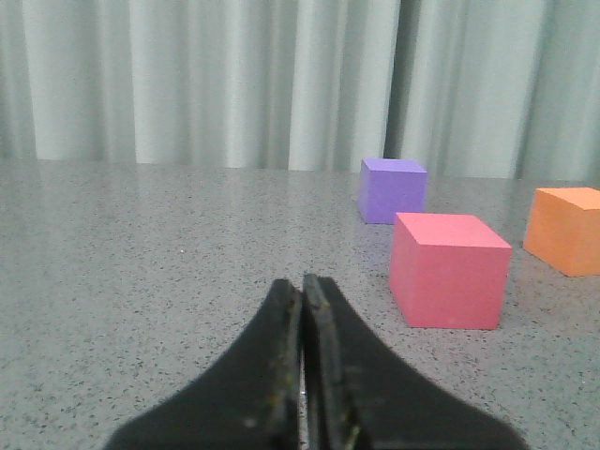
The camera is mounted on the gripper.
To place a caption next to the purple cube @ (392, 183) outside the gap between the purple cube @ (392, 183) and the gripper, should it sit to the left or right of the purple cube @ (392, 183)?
Right
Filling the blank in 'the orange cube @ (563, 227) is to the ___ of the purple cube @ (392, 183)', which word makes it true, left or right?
Right
